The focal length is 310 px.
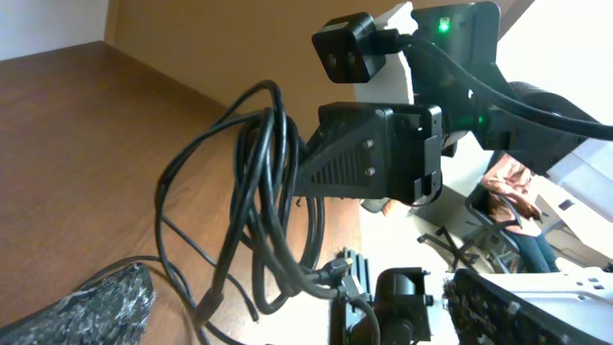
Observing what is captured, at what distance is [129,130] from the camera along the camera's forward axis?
0.608 metres

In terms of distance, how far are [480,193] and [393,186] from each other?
238.1 cm

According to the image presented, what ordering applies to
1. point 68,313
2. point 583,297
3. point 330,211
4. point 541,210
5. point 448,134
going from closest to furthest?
point 68,313 < point 448,134 < point 583,297 < point 330,211 < point 541,210

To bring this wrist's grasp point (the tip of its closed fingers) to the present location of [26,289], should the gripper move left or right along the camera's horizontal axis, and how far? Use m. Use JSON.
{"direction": "left", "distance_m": 0.304}

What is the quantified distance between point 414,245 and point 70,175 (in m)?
2.454

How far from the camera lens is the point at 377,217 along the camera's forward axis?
2594 mm

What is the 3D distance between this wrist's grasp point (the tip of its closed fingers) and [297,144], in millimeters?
108

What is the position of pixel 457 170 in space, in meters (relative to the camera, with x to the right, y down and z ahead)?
(1.233, -0.025, 2.544)

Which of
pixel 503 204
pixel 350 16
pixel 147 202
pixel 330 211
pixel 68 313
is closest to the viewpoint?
pixel 68 313

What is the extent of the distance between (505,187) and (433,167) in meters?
2.288

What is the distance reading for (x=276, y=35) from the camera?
77.9cm

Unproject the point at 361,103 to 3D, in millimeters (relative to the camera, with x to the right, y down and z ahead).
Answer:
(43, -56, 248)

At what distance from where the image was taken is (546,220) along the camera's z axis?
2.342m

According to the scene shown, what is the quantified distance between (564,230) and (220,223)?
262.7cm

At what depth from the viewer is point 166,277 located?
0.421 meters

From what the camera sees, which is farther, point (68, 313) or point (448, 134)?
point (448, 134)

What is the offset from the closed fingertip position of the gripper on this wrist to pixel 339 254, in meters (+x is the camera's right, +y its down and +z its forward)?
(0.067, 0.132, 0.539)

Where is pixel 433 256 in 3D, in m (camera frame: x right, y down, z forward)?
(1.031, 0.679, 2.531)

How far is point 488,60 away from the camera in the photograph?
251mm

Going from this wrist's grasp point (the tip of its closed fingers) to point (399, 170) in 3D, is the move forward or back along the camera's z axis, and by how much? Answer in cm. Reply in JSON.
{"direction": "forward", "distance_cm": 13.2}

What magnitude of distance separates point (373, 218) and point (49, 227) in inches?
92.14

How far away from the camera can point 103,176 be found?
0.495 metres

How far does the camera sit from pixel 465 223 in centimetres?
269.0

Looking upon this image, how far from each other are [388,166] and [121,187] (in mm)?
449

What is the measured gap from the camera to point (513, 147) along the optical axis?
0.259 metres

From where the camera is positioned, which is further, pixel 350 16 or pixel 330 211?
pixel 330 211

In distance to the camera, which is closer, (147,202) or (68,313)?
(68,313)
